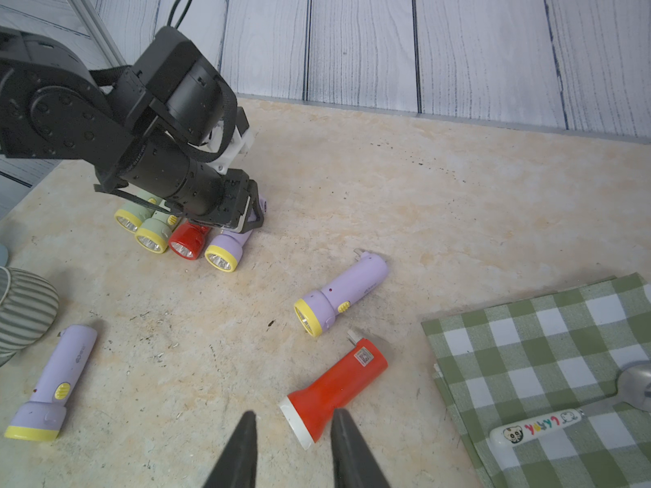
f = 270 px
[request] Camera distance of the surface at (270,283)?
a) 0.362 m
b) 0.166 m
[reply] a)
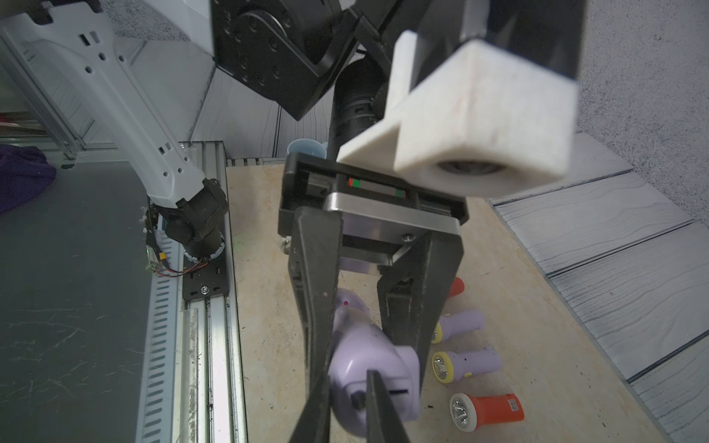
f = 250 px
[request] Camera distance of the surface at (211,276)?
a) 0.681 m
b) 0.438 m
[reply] b)
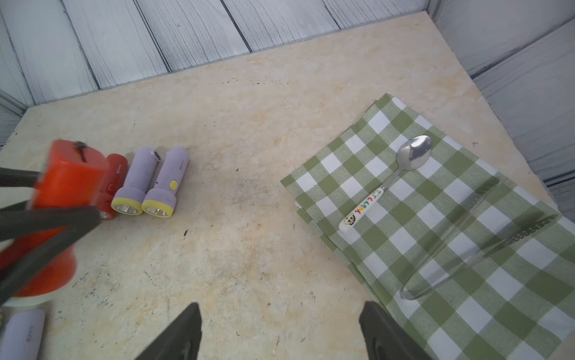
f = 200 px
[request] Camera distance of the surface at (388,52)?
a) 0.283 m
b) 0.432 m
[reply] b)
